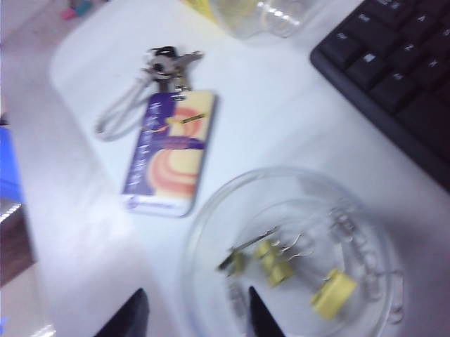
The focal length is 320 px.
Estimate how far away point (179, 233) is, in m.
0.246
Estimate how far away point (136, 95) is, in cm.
30.9
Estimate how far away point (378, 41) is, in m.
0.215
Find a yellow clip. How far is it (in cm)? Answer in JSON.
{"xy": [336, 289], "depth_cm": 17.5}
